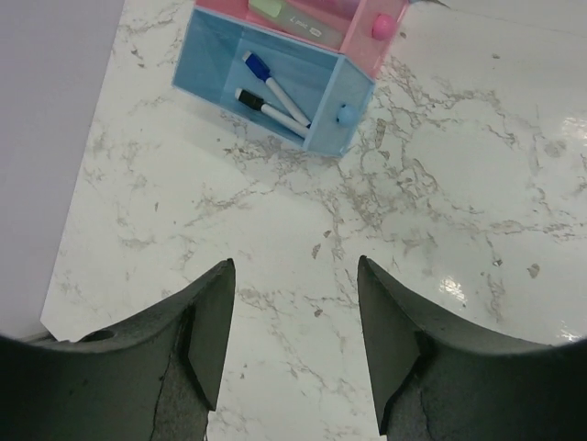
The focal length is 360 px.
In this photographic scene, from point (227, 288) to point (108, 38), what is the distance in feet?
1.647

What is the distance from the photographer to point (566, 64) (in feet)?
0.860

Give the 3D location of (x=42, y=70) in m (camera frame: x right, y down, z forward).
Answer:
(-0.315, -0.186, 0.438)

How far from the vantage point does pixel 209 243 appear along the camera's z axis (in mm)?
421

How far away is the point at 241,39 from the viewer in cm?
38.5

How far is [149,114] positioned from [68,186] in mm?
186

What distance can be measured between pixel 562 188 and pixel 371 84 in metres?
0.174

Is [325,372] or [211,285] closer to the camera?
[211,285]

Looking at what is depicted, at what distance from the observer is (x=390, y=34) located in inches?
11.35

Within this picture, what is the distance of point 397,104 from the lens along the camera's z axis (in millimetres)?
319

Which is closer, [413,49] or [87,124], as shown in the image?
[413,49]

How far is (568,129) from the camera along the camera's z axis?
10.34 inches

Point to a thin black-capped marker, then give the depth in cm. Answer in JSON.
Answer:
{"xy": [273, 113], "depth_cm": 35.6}

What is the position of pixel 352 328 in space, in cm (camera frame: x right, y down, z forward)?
(5.1, 10.2, 34.3)

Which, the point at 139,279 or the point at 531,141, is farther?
the point at 139,279

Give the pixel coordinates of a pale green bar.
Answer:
[273,7]

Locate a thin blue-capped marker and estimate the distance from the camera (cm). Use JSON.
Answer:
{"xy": [280, 90], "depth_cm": 35.7}

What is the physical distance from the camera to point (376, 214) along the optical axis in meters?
0.330

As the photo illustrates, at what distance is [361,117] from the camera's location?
33.4cm

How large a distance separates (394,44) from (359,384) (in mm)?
314

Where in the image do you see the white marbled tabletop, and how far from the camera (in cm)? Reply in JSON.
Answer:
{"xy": [477, 211], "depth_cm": 29.2}
